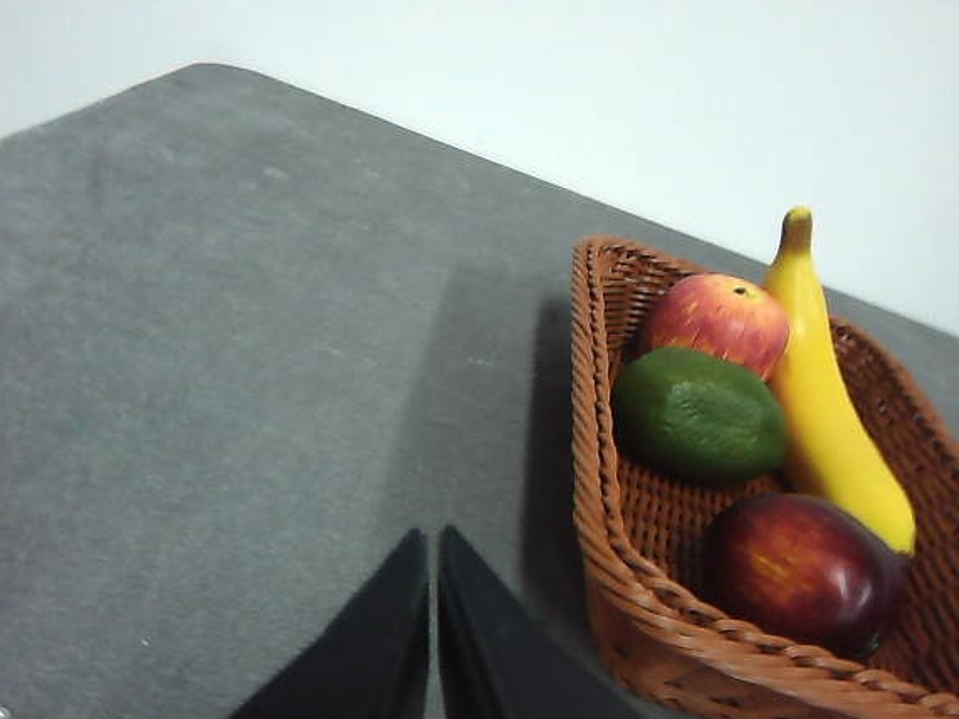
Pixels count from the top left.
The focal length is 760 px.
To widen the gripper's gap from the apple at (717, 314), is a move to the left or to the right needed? left
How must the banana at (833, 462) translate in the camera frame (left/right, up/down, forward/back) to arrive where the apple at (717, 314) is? left: 4.1 centimetres, up: 6.9 centimetres and forward: 2.9 centimetres
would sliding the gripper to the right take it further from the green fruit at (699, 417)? no
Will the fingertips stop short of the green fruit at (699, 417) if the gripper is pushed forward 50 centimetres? no
